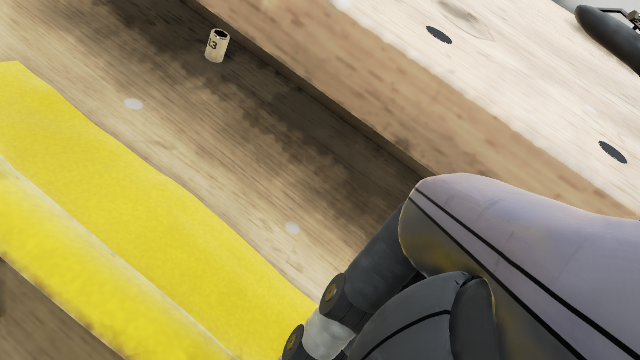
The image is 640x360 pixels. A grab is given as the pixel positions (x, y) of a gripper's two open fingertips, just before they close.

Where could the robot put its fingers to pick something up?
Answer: [[195, 45], [234, 60]]

